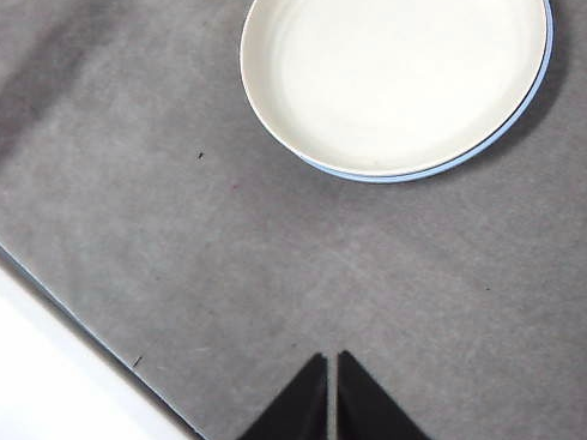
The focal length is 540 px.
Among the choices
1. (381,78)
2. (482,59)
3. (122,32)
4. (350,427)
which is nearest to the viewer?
(350,427)

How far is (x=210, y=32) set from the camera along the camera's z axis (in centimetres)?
46.4

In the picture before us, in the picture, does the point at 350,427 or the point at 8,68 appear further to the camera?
the point at 8,68

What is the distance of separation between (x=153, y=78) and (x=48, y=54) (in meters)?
0.124

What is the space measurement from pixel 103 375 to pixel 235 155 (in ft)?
0.604

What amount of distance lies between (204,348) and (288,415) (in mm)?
288

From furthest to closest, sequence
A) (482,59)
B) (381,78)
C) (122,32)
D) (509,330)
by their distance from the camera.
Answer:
(122,32) > (381,78) > (482,59) > (509,330)

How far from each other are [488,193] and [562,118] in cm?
6.8

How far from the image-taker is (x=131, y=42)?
489 mm

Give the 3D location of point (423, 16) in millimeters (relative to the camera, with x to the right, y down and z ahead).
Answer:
(93, -146, 389)

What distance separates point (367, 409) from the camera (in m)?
0.092

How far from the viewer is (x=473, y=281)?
0.322 m

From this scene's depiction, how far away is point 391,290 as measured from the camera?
33.8 centimetres

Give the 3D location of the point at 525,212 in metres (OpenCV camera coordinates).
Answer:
(0.143, -0.005, 0.325)

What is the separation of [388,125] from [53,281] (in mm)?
280

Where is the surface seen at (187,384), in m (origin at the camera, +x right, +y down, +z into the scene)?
(-0.071, 0.110, 0.363)

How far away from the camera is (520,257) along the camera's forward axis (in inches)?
12.49

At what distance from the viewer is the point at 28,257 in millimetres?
446

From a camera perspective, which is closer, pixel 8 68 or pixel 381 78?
pixel 381 78

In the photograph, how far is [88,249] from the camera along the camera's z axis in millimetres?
429

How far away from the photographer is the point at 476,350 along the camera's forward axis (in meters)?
0.309

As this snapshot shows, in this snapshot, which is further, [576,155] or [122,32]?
[122,32]

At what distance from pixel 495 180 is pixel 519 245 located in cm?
4.6
